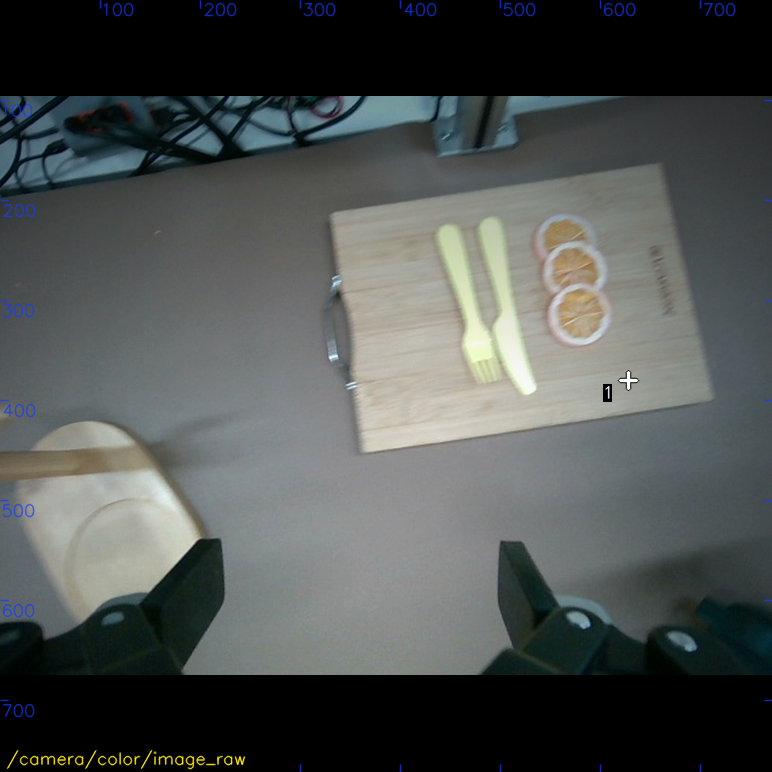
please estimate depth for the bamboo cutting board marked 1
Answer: It's 43.2 cm away.
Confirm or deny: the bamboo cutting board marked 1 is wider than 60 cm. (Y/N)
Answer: N.
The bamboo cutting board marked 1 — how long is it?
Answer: around 34.9 cm
